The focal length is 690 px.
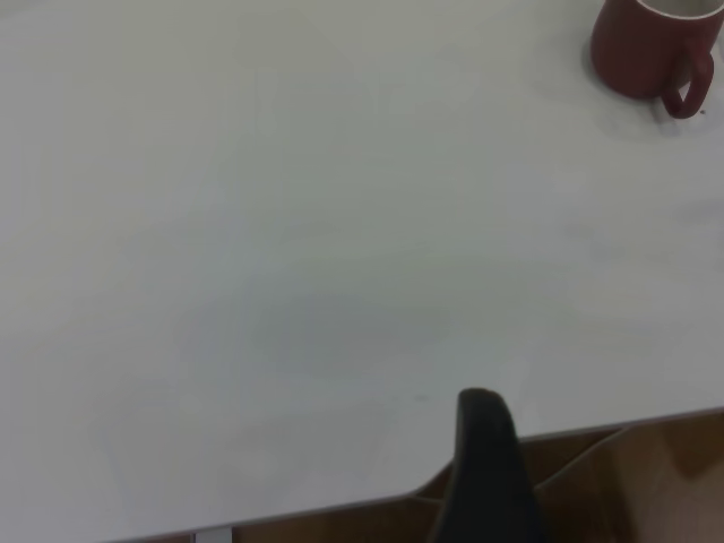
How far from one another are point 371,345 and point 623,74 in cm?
30.9

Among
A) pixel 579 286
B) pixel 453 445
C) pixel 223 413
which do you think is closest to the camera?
pixel 453 445

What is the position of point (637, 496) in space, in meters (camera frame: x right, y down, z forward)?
(0.493, 0.399, 1.289)

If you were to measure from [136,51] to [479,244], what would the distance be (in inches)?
13.80

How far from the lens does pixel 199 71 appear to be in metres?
0.61

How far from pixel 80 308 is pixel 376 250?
0.733 feet

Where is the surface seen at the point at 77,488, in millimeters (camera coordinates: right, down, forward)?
(-193, 138, 461)

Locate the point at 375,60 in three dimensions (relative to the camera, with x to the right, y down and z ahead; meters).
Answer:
(0.005, -0.195, 0.616)

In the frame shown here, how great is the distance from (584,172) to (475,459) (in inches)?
19.75

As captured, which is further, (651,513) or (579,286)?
(651,513)

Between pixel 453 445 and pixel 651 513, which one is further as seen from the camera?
pixel 651 513

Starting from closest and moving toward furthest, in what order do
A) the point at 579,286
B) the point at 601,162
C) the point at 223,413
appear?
the point at 223,413, the point at 579,286, the point at 601,162

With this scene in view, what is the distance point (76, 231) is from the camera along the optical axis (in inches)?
21.37

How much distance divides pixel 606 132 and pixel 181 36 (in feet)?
1.25

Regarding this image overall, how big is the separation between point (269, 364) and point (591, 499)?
984 mm

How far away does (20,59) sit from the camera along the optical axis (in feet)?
2.02

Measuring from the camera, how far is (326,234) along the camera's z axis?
54.2cm

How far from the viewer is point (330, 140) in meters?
0.58

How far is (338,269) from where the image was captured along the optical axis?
52.9 centimetres

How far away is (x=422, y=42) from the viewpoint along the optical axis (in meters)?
0.62

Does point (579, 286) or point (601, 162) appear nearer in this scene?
point (579, 286)

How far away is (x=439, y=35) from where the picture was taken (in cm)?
62.8

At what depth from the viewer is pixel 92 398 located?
0.49 meters
